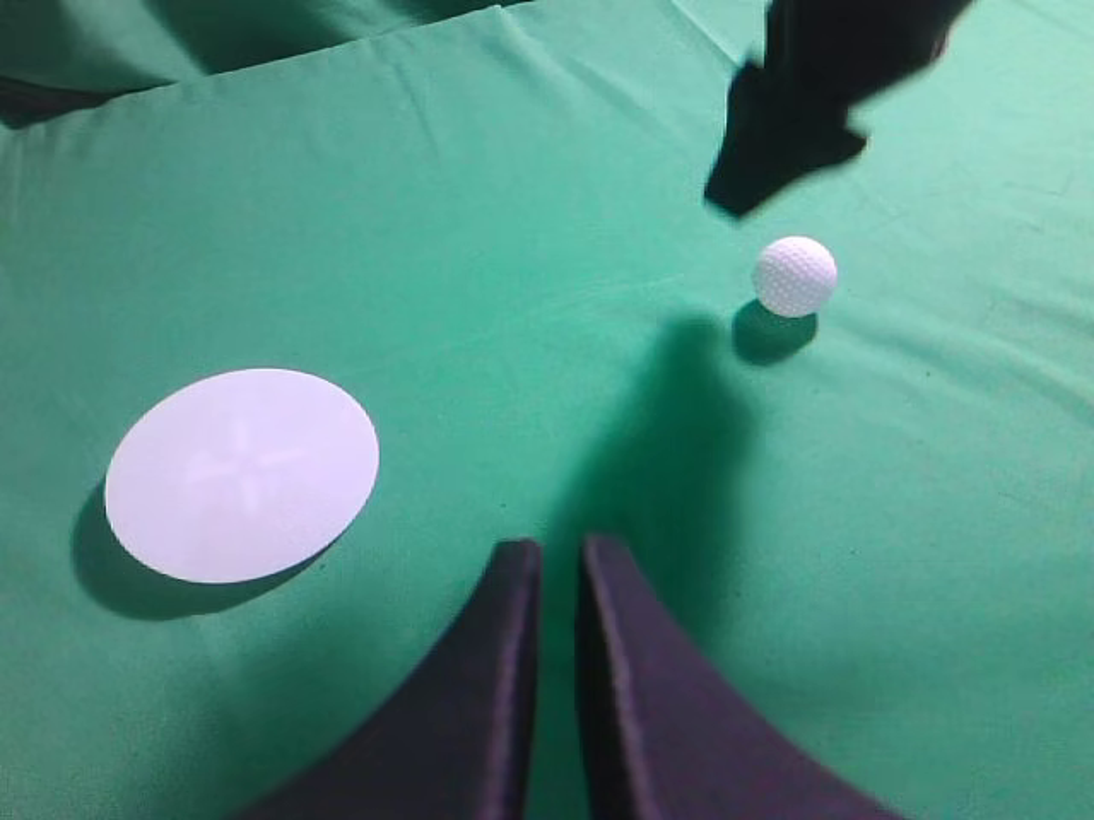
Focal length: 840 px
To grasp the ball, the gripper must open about 4 centimeters.
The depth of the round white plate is 39 centimeters.
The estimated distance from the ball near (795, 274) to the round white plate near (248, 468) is 27 centimeters.
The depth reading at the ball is 40 centimeters.
